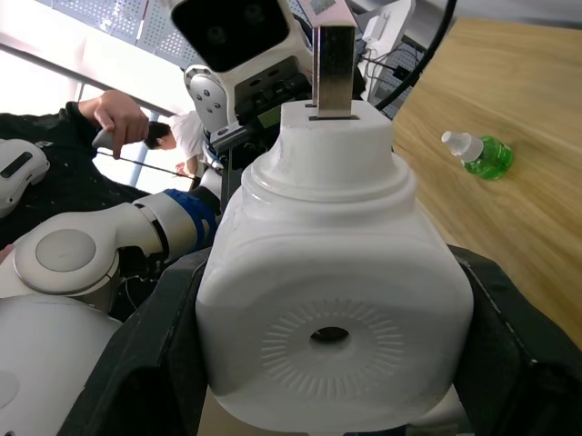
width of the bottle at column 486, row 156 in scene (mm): 42
